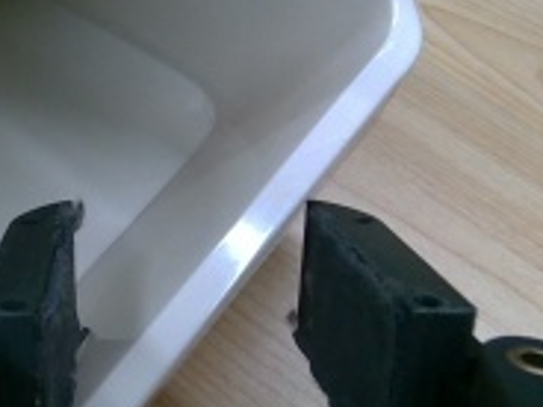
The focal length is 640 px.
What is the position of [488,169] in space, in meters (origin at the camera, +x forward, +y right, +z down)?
(0.204, 0.061, -0.010)

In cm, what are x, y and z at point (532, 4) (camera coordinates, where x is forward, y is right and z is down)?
(24.1, 8.6, -6.8)

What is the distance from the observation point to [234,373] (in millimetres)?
164

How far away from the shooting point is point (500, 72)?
224mm

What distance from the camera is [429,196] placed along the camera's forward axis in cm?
19.7

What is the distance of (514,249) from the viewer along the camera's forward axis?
7.57 inches

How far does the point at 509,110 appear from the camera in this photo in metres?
0.216

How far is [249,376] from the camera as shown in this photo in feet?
0.538

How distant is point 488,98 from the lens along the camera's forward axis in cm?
21.8

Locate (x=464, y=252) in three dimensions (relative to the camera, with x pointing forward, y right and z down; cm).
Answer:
(19.0, 5.1, 1.3)

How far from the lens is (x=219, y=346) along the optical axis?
16.6 cm

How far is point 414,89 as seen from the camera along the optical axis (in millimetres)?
216
